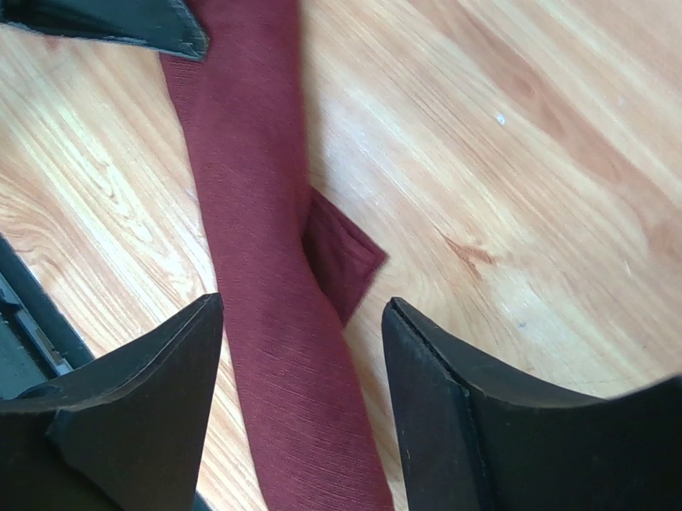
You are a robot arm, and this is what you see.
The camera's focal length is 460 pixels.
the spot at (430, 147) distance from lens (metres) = 0.210
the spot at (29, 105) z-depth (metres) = 0.259
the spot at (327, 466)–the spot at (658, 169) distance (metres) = 0.181
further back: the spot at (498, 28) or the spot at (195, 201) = spot at (195, 201)
